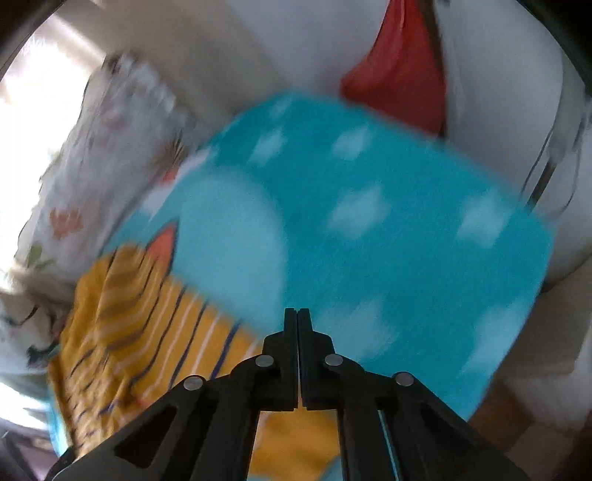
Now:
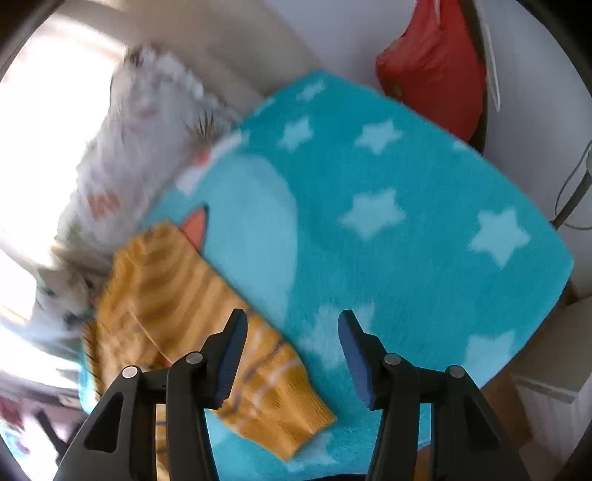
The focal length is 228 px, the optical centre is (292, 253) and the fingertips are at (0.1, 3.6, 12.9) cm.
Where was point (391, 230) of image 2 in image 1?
[379, 226]
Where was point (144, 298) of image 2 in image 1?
[109, 328]
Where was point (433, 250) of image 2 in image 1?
[424, 240]
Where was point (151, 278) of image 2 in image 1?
[117, 305]
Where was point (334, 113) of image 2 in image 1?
[307, 125]
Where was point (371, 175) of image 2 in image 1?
[351, 176]
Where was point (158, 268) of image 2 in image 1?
[124, 293]
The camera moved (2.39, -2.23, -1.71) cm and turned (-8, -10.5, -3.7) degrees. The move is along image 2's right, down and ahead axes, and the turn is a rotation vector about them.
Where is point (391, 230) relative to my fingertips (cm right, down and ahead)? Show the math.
Match in image 1: (379, 226)
Lens distortion: small
With the camera's turn undone = (379, 226) rotated by (8, 10.5, 3.7) degrees = (437, 197)
Shift in x = 437 - 391 = 46 px
Pixels from centre = 437 - 292 = 145 px
Depth = (focal length × move right - pixels from centre × move ahead) / shift = (228 × 2.39 - 145 × (-1.71)) / 46 = (544.92 - (-247.95)) / 46 = 792.87 / 46 = 17.2 cm
Right of the camera ≈ 8.0 cm
Down from the camera ≈ -1.8 cm
Offset = (right, down, depth) - fingertips = (8.0, -1.8, 17.2) - (0.1, 3.6, 12.9) = (7.9, -5.4, 4.3) cm
If I closed now, would that point be between the fingertips? no
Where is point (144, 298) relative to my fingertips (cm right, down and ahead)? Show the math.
Match in image 1: (109, 328)
Lens distortion: too large to triangulate
Estimated depth ≈ 25.3 cm
Right of the camera ≈ -19.8 cm
Down from the camera ≈ 6.0 cm
Offset = (right, down, depth) - fingertips = (-19.8, 6.0, 25.3) - (0.1, 3.6, 12.9) = (-19.9, 2.4, 12.4) cm
If I closed now, would that point be between the fingertips? no
